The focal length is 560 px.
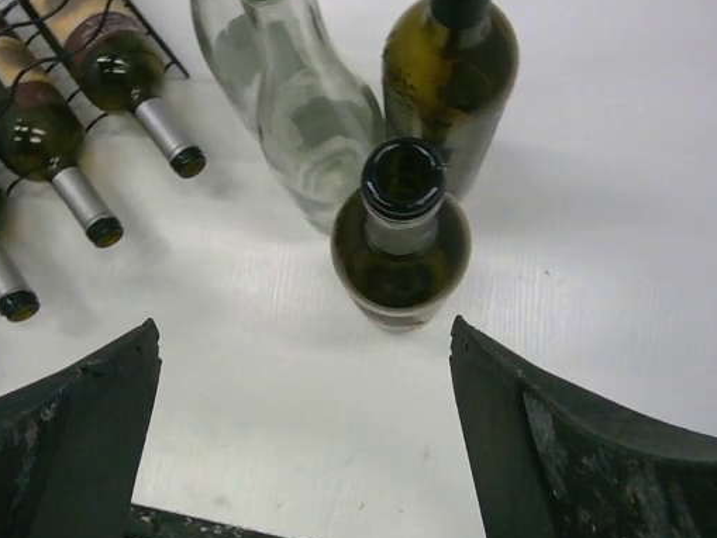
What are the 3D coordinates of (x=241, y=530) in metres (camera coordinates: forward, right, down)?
(0.450, -0.097, 0.216)

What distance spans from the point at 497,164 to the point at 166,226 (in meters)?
0.30

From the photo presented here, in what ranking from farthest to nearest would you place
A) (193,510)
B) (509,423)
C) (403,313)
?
1. (193,510)
2. (403,313)
3. (509,423)

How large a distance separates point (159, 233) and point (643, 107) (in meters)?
0.44

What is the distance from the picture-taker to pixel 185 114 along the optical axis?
0.51 metres

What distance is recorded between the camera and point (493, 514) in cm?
11.9

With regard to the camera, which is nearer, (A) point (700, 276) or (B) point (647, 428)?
(B) point (647, 428)

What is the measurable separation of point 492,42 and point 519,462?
0.23 metres

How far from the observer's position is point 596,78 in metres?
0.49

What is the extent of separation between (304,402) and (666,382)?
0.941ft

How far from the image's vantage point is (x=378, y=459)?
448mm

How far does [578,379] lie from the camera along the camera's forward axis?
44.8 centimetres

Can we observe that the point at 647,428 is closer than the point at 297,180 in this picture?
Yes

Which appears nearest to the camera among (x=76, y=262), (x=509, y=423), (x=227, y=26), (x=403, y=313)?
(x=509, y=423)

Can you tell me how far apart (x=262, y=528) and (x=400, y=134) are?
0.33 m

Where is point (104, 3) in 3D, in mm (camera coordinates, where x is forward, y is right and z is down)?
(449, -213, -224)

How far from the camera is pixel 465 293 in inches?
18.31

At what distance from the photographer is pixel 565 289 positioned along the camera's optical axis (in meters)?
0.46

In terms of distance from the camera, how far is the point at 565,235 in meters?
0.47

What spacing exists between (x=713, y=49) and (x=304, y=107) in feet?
1.32

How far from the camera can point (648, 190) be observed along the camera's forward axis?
1.540ft

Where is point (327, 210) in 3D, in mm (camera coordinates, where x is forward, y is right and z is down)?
(404, -23, -43)

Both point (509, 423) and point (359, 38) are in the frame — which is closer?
point (509, 423)
